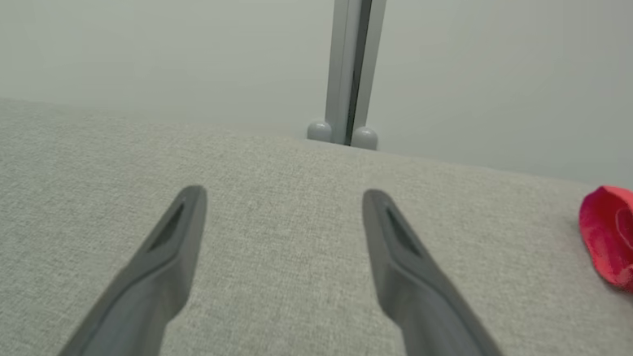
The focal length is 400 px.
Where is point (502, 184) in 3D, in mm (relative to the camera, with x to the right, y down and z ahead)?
(136, 4, 301)

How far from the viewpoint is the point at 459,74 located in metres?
0.543

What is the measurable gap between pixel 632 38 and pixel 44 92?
36.12 inches

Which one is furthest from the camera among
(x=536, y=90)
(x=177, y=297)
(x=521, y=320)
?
(x=536, y=90)

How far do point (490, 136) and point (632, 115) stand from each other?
0.552 ft

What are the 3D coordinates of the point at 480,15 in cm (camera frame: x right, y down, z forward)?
(20.0, -20.0, 49.9)

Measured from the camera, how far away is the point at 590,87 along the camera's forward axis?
0.517 meters

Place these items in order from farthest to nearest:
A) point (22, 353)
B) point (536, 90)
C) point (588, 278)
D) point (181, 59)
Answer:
1. point (181, 59)
2. point (536, 90)
3. point (588, 278)
4. point (22, 353)

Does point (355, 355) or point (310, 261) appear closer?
point (355, 355)

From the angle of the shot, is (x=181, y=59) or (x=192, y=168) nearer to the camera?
(x=192, y=168)

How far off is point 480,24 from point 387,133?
190 mm

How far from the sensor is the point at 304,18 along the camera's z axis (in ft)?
1.788

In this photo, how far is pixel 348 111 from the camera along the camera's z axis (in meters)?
0.622

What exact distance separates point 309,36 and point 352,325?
0.465 m

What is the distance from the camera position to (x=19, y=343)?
15.2 cm

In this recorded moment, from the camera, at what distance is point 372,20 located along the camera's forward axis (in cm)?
53.0

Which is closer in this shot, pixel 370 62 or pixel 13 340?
pixel 13 340

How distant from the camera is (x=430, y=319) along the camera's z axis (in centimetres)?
7.2

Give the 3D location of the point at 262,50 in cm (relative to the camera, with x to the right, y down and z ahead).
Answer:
(-8.1, -18.9, 58.1)

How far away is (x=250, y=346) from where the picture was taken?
0.531 ft

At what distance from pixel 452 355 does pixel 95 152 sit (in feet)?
0.963

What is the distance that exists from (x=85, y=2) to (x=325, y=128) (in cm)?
42.8

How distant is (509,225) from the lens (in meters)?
0.251
